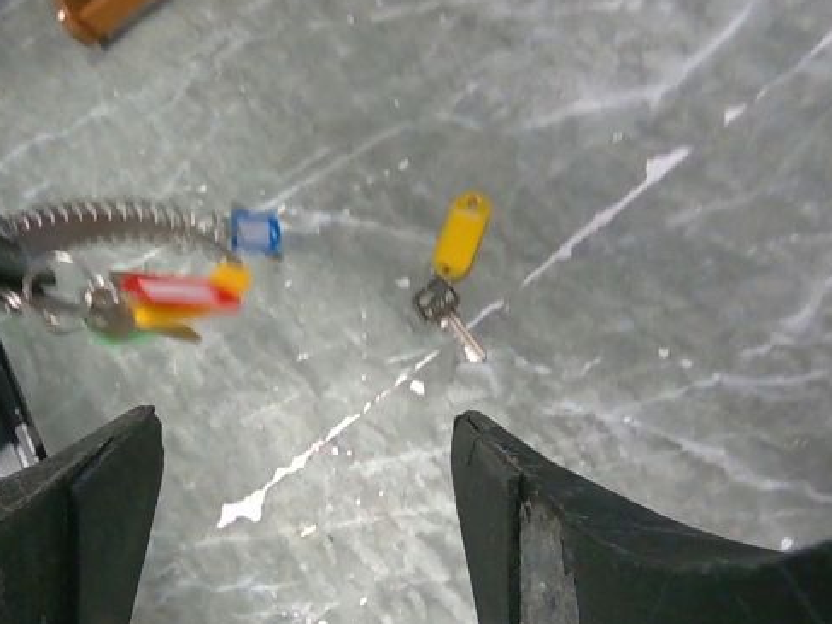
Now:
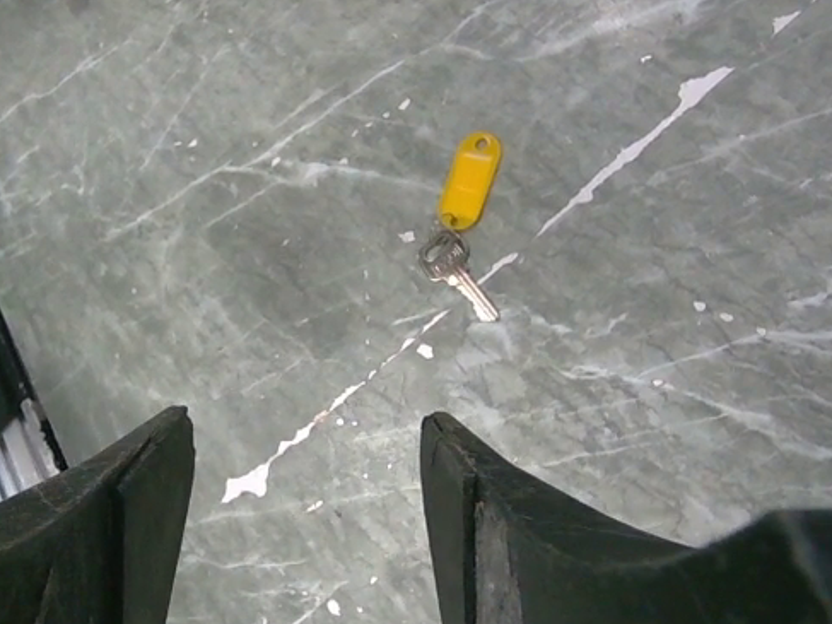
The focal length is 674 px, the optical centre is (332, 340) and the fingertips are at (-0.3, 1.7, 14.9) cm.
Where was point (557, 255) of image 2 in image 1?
[539, 304]
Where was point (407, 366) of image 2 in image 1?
[400, 401]
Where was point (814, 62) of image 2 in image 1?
[758, 149]
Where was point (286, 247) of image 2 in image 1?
[288, 288]
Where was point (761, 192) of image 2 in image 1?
[715, 256]
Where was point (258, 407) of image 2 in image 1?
[256, 436]
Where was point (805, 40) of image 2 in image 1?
[751, 130]
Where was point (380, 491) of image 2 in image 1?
[371, 517]
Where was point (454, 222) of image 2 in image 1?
[447, 271]
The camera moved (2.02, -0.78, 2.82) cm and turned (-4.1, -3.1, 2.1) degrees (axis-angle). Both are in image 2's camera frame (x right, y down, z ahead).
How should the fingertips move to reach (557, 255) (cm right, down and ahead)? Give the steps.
Match in image 1: (539, 304)
Lens distortion: small
With the camera's turn undone = (539, 304) rotated by (4.1, 3.1, -2.1) degrees = (579, 246)
Parallax in x = 579 − 557 = 22 px
Pixels from centre = 579 − 332 = 247 px
Depth = (focal length × move right − pixels from centre × move ahead) / parallax = (674 × 2.02 − 247 × 2.82) / 22 = (1361.48 − 696.54) / 22 = 664.94 / 22 = 30.2 cm
Right of the camera = (x − centre x) × depth / focal length = (557 − 332) × 30.2 / 674 = 10.1 cm
Down from the camera = (y − centre y) × depth / focal length = (255 − 340) × 30.2 / 674 = -3.8 cm
From the fingertips = (right, down, depth) − fingertips = (10.1, -3.8, 30.2) − (-0.3, 1.7, 14.9) = (10.4, -5.5, 15.3) cm
Between the fingers? no
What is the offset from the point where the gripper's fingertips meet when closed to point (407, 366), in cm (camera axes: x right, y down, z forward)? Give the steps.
Match in image 1: (400, 401)
Lens distortion: small
With the camera's turn undone = (400, 401) rotated by (4.1, 3.1, -2.1) degrees = (438, 350)
Parallax in x = 438 − 407 = 31 px
Pixels from centre = 438 − 332 = 106 px
Depth = (focal length × move right − pixels from centre × move ahead) / parallax = (674 × 2.02 − 106 × 2.82) / 31 = (1361.48 − 298.92) / 31 = 1062.56 / 31 = 34.3 cm
Right of the camera = (x − centre x) × depth / focal length = (407 − 332) × 34.3 / 674 = 3.8 cm
Down from the camera = (y − centre y) × depth / focal length = (366 − 340) × 34.3 / 674 = 1.3 cm
From the fingertips = (right, down, depth) − fingertips = (3.8, 1.3, 34.3) − (-0.3, 1.7, 14.9) = (4.1, -0.4, 19.4) cm
Between the fingers? no
